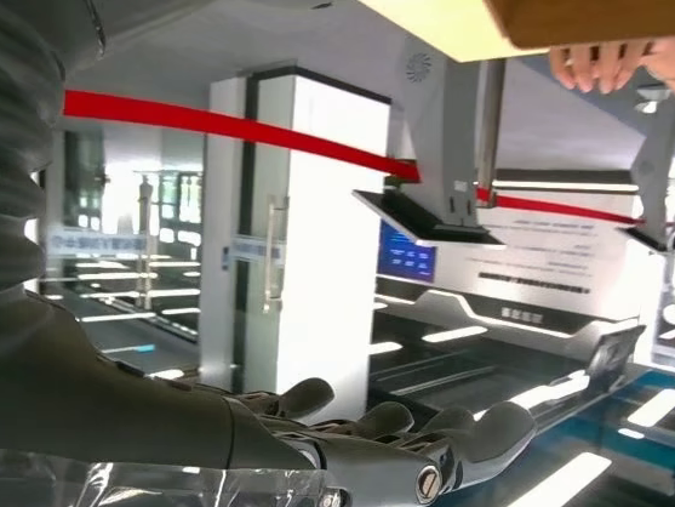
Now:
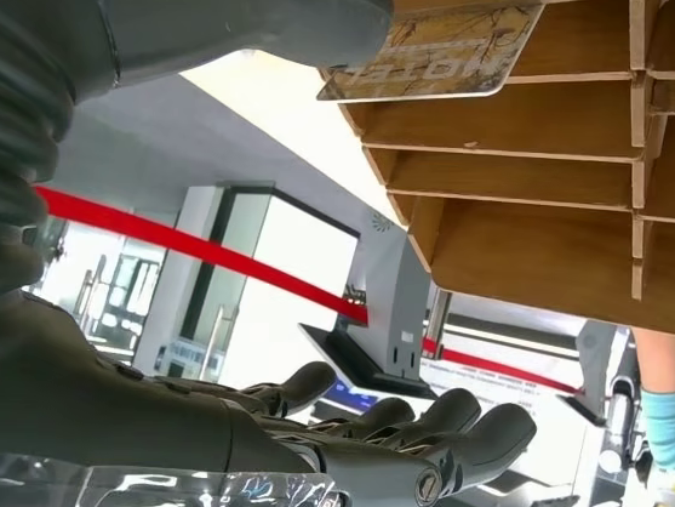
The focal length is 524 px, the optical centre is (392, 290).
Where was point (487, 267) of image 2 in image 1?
[560, 16]
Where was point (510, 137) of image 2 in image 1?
out of view
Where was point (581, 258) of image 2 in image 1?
out of view
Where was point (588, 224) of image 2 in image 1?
out of view
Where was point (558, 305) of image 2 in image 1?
[632, 32]
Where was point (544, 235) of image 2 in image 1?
out of view
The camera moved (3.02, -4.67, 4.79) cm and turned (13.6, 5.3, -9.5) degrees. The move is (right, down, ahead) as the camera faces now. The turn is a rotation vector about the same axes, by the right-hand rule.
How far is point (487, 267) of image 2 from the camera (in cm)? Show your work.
Same point in image 1: (560, 16)
Lens distortion: small
Corrected for the turn = (560, 16) rotated by (-13.6, -5.3, 9.5) degrees = (525, 187)
Shift in y = 187 - 267 = -80 px
Pixels from centre = 187 - 290 = -103 px
Depth = (focal length * move down - pixels from centre * move ahead) / shift = (524 * (-4.67) - (-103) * 4.79) / (-80) = (-2447.08 - (-493.37)) / (-80) = -1953.71 / (-80) = 24.4 cm
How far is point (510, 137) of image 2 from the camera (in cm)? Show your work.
Same point in image 1: out of view, so can't triangulate
Estimated depth ≈ 16.9 cm
